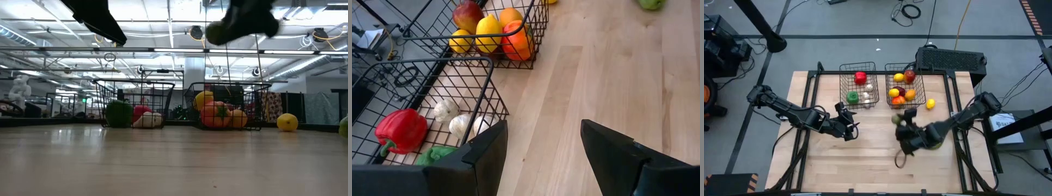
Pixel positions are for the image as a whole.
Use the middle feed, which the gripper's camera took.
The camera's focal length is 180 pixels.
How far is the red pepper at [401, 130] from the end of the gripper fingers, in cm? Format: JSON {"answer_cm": 31.7}
